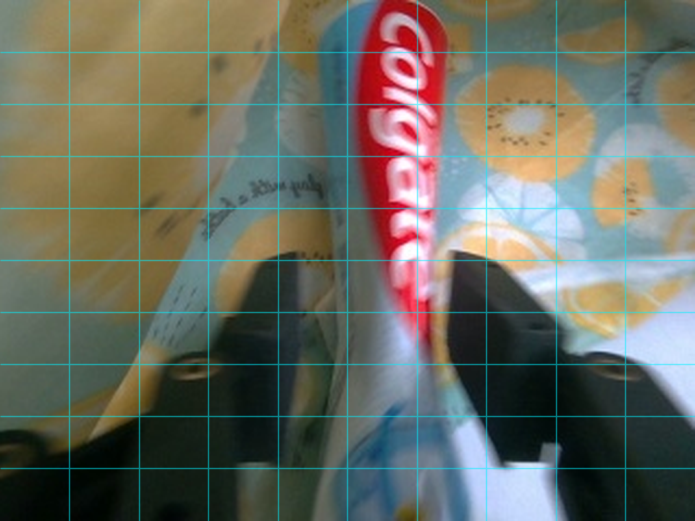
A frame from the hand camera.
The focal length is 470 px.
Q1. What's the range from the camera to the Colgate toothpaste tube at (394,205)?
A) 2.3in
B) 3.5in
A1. B

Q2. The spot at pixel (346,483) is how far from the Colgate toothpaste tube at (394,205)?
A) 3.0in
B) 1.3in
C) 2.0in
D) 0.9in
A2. C

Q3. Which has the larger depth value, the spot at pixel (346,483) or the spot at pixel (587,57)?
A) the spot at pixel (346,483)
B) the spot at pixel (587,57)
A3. B

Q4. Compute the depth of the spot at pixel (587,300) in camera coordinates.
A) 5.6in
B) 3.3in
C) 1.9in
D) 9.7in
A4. A

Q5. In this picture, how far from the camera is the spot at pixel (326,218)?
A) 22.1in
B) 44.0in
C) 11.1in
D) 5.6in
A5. D

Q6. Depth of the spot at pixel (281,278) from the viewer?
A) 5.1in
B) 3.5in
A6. B

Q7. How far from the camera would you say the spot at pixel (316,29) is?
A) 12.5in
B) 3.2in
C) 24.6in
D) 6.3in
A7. D

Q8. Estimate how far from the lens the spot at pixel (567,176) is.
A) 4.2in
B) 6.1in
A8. B

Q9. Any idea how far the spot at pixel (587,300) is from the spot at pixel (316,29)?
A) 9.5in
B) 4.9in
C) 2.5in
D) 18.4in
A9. B

